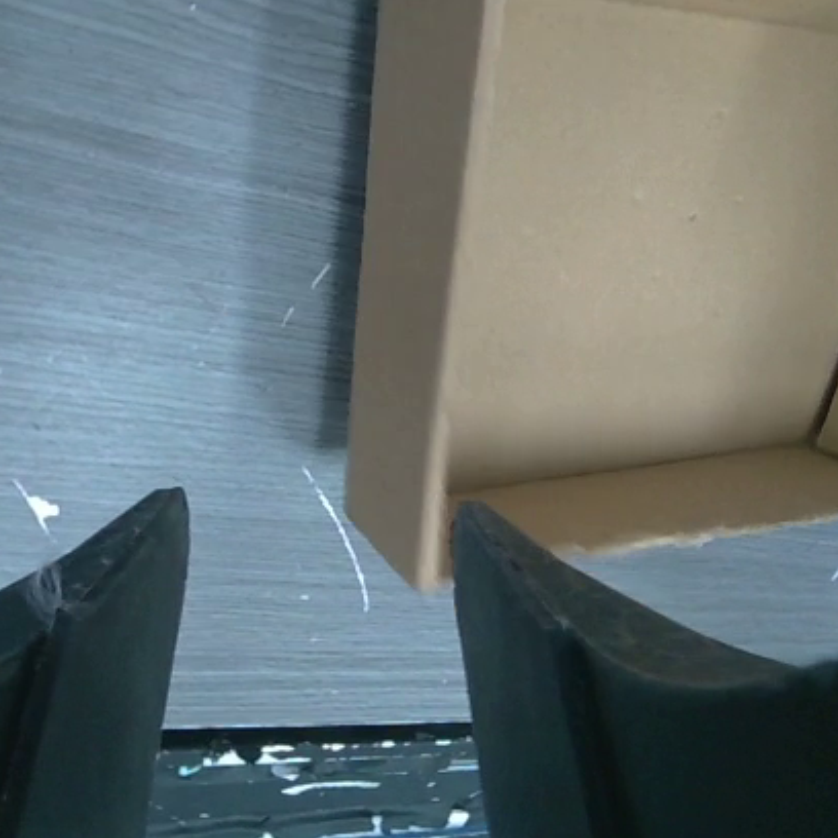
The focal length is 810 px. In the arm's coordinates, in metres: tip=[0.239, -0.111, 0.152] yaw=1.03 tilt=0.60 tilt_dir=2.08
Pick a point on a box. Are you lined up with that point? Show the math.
Box: at (672, 294)
Spot straight below the gripper: (180, 315)
Error right in the image: about 0.202 m
Error up in the image: about -0.005 m, after correcting for the viewing angle (in raw pixels, the point is above the landing spot)
Image right, in the arm's axes = (cos(yaw), sin(yaw)) = (cos(1.03), sin(1.03)) = (0.515, 0.857)
Image up, in the arm's axes = (-sin(yaw), cos(yaw)) = (-0.857, 0.515)
Move = error right * image right + error up * image up = 0.202 * (0.515, 0.857) + (-0.005) * (-0.857, 0.515) = (0.108, 0.171) m
Goal = tip + move = (0.239, -0.111) + (0.108, 0.171) = (0.347, 0.060) m
Distance to move = sqrt(0.108^2 + 0.171^2) = 0.202 m
Lined up (within 0.02 m)? 0.202 >= 0.02, so no
